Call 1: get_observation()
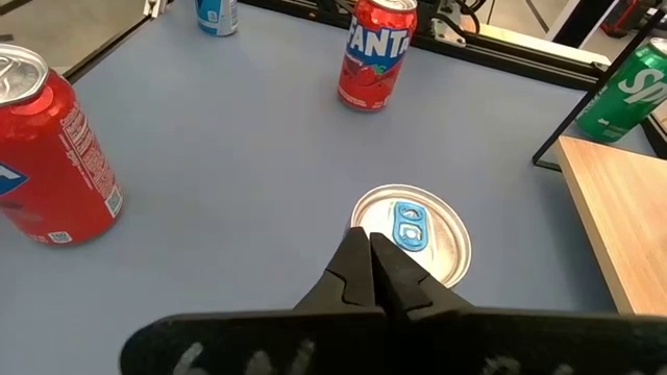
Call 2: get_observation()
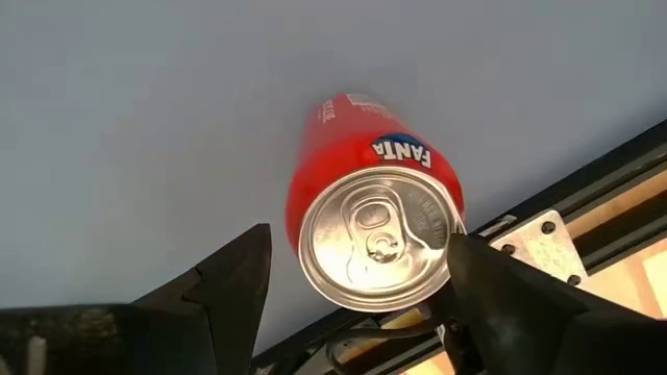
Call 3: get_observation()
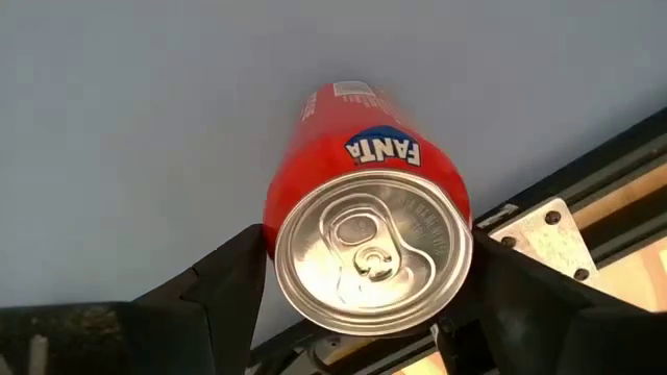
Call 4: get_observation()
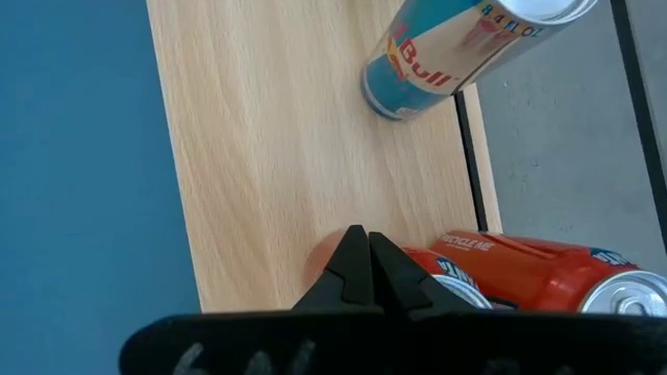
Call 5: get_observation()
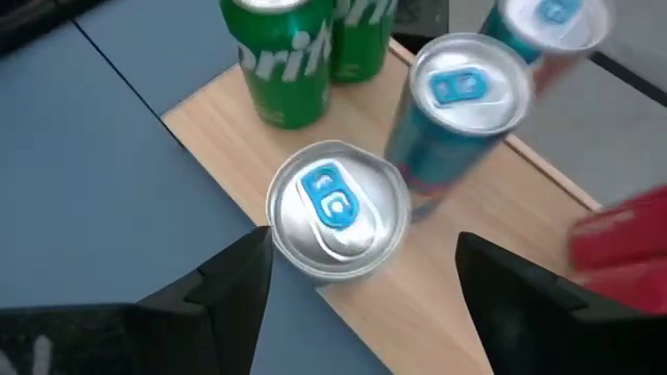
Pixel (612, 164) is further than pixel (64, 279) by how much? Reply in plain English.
92.5 cm farther.

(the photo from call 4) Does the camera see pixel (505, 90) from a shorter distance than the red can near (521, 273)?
no

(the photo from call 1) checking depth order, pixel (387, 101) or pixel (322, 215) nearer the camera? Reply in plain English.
That would be pixel (322, 215).

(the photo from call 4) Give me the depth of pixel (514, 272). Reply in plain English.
That's 14.8 cm.

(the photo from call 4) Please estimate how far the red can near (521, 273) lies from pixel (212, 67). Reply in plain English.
About 20.8 cm apart.

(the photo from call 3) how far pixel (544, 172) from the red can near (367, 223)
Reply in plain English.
Roughly 16.7 cm in a straight line.

